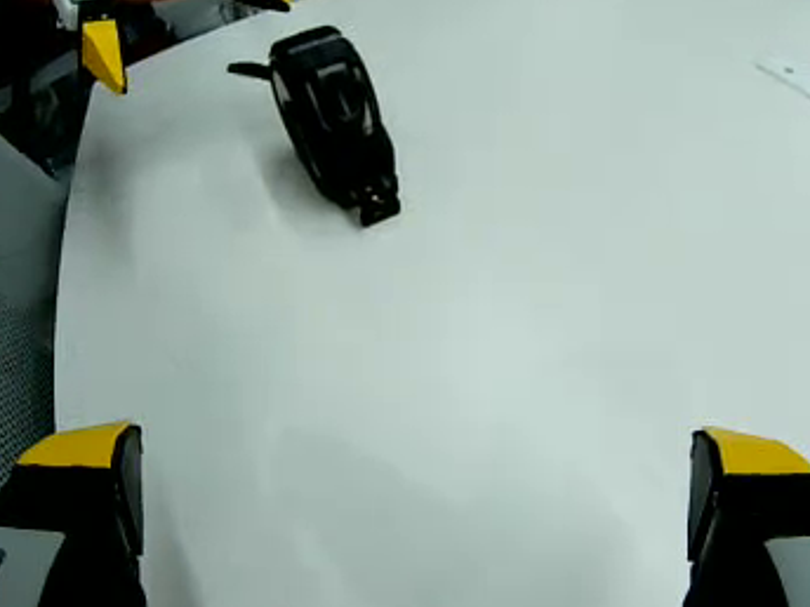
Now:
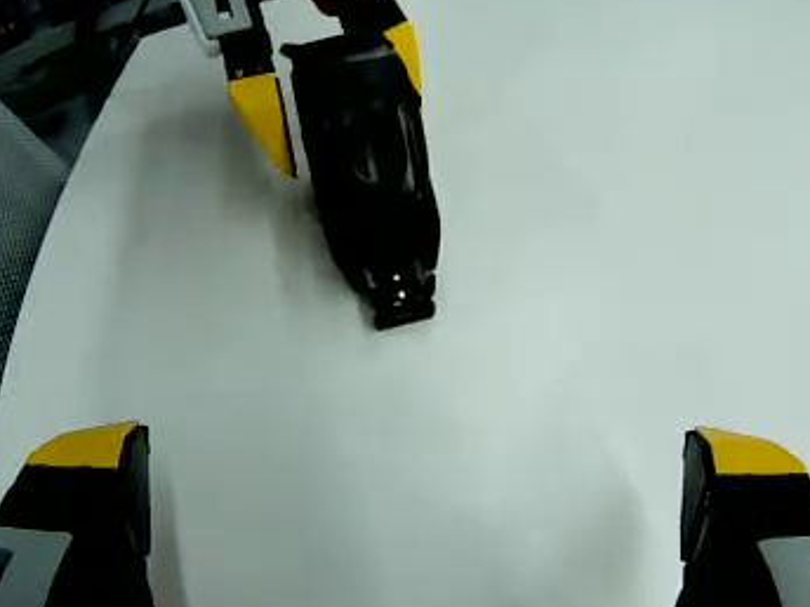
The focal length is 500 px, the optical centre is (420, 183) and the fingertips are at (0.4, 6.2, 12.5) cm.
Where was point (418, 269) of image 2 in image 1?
[384, 181]
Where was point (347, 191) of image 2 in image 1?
[322, 138]
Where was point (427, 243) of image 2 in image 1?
[387, 163]
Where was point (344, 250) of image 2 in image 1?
[329, 181]
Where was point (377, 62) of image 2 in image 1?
[330, 43]
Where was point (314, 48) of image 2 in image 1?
[286, 42]
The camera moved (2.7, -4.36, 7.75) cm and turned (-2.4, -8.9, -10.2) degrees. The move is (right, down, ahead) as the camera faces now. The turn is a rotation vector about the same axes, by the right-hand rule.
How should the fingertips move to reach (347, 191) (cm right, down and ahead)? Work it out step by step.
Same point in image 1: (322, 138)
Lens distortion: small
Corrected for the turn = (322, 138) rotated by (2.4, 8.9, 10.2) degrees = (411, 108)
Disparity in y = 108 - 191 = -83 px
Pixels from centre = 108 - 183 = -75 px
Depth = (focal length * move down - pixels from centre * move ahead) / disparity = (500 * (-4.36) - (-75) * 7.75) / (-83) = (-2180 - (-581.25)) / (-83) = -1598.75 / (-83) = 19.3 cm
Right of the camera = (x - centre x) * depth / focal length = (347 - 420) * 19.3 / 500 = -2.8 cm
Down from the camera = (y - centre y) * depth / focal length = (191 - 183) * 19.3 / 500 = 0.3 cm
From the fingertips = (right, down, depth) - fingertips = (-2.8, 0.3, 19.3) - (0.4, 6.2, 12.5) = (-3.2, -5.9, 6.8) cm
Between the fingers? no
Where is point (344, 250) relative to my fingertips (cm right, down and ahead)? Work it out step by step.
Same point in image 1: (329, 181)
Lens distortion: small
Corrected for the turn = (329, 181) rotated by (2.4, 8.9, 10.2) degrees = (411, 151)
Disparity in y = 151 - 250 = -99 px
Pixels from centre = 151 - 183 = -32 px
Depth = (focal length * move down - pixels from centre * move ahead) / disparity = (500 * (-4.36) - (-32) * 7.75) / (-99) = (-2180 - (-248)) / (-99) = -1932 / (-99) = 19.5 cm
Right of the camera = (x - centre x) * depth / focal length = (344 - 420) * 19.5 / 500 = -3.0 cm
Down from the camera = (y - centre y) * depth / focal length = (250 - 183) * 19.5 / 500 = 2.6 cm
From the fingertips = (right, down, depth) - fingertips = (-3.0, 2.6, 19.5) - (0.4, 6.2, 12.5) = (-3.4, -3.6, 7.0) cm
Between the fingers? no
